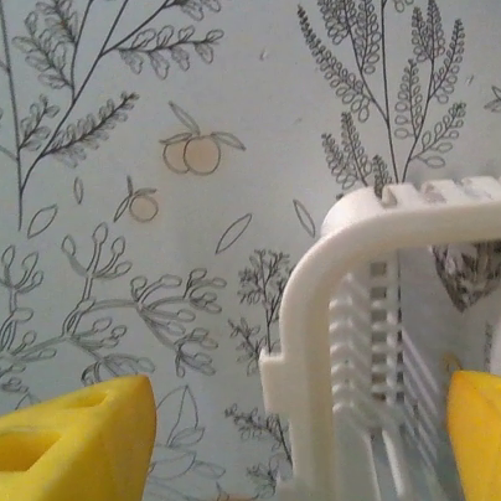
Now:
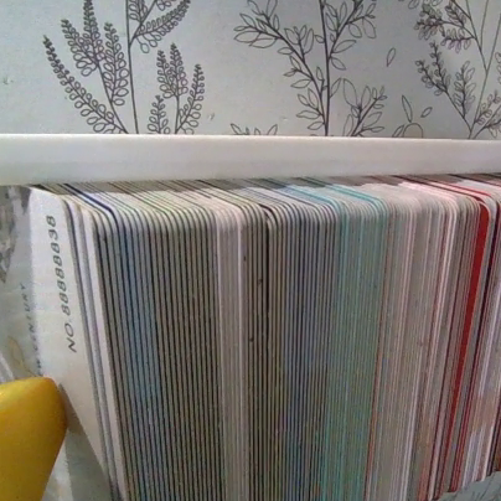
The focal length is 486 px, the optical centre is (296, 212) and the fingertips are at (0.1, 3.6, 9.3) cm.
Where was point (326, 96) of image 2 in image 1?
out of view
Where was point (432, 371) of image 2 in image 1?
out of view
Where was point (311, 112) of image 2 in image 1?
out of view
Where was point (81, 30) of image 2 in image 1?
out of view
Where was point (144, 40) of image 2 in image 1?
out of view
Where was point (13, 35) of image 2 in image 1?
[269, 7]
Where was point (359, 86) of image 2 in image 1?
out of view
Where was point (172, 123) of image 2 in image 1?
[425, 89]
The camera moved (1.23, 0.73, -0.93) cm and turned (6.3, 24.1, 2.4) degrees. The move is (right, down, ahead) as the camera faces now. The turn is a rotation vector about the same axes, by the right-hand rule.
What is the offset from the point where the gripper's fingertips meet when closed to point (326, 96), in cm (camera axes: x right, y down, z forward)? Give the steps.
In image 1: out of view, so can't triangulate
Estimated depth ≈ 14.3 cm
Right of the camera = (x - centre x) × depth / focal length = (326 - 296) × 14.3 / 486 = 0.9 cm
Down from the camera = (y - centre y) × depth / focal length = (96 - 212) × 14.3 / 486 = -3.4 cm
From the fingertips = (right, down, depth) - fingertips = (0.9, -3.4, 14.3) - (0.1, 3.6, 9.3) = (0.8, -7.0, 5.0) cm
Is that point where the fingertips would close? no
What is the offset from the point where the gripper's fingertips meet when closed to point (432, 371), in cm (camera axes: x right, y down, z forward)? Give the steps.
In image 1: out of view, so can't triangulate
Estimated depth ≈ 11.3 cm
Right of the camera = (x - centre x) × depth / focal length = (432 - 296) × 11.3 / 486 = 3.2 cm
Down from the camera = (y - centre y) × depth / focal length = (371 - 212) × 11.3 / 486 = 3.7 cm
From the fingertips = (right, down, depth) - fingertips = (3.2, 3.7, 11.3) - (0.1, 3.6, 9.3) = (3.1, 0.1, 2.0) cm
Is that point where the fingertips would close? no
